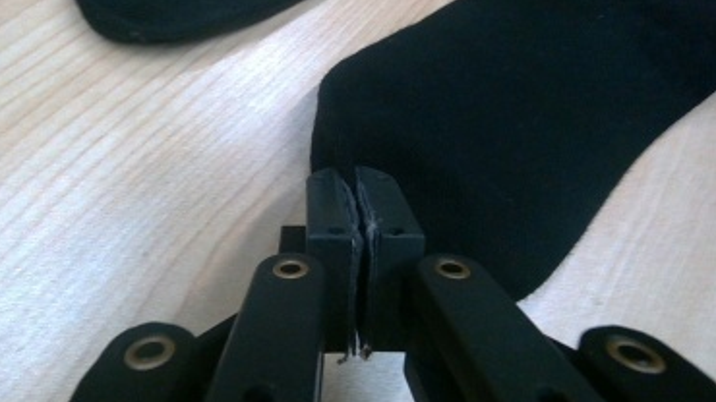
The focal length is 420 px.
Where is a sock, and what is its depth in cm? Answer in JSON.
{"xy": [506, 105], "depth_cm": 12.4}
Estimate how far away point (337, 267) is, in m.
0.08
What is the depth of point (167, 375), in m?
0.06
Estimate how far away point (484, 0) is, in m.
0.15
